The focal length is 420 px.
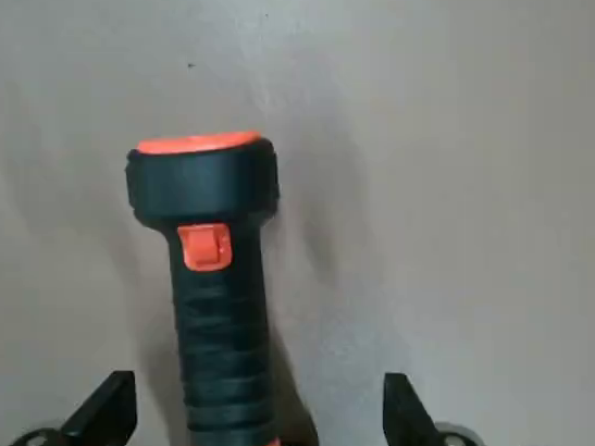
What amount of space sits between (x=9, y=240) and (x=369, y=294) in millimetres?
169

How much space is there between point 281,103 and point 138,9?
0.235ft

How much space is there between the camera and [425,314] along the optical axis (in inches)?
8.04

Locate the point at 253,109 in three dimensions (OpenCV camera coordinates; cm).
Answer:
(-1.9, -5.0, 18.8)

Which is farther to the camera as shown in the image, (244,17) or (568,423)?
(568,423)

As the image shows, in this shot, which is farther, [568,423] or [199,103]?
[568,423]

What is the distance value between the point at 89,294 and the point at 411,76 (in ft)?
0.58

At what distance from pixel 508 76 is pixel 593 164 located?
58 millimetres

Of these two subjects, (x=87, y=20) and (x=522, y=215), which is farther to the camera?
(x=522, y=215)

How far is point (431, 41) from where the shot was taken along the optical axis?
188 millimetres

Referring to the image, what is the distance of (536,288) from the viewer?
0.21 m

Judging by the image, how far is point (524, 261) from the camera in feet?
0.67

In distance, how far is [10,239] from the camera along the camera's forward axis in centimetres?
18.8

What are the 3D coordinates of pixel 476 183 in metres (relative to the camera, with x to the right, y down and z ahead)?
(0.083, -0.018, 0.198)

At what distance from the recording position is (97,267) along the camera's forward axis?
7.56 inches

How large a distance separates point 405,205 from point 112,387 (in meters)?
0.14

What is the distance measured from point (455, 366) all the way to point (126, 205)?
17.6 cm

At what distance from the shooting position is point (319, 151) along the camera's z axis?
0.628 ft

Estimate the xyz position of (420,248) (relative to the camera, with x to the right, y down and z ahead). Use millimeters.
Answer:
(58, 12, 200)

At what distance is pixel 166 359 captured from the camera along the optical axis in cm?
20.0

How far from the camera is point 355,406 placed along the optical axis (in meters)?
0.21
